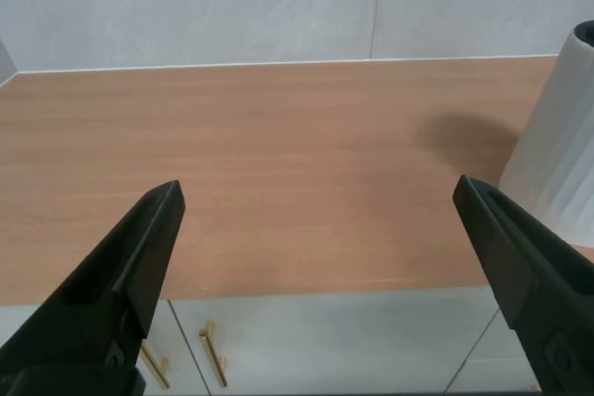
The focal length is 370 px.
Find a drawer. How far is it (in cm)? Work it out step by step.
Pixel: (368, 342)
Edge pixels: (192, 351), (476, 338)
Size in pixels = sqrt((476 - 192)^2 + (351 - 338)^2) = 284 px
Real size: about 34.3 cm
Distance = focal length * real size / size in pixels = 370 * 34.3 / 284 = 44.7 cm
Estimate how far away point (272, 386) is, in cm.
53.9
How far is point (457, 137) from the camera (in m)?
0.532
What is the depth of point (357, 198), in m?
0.436
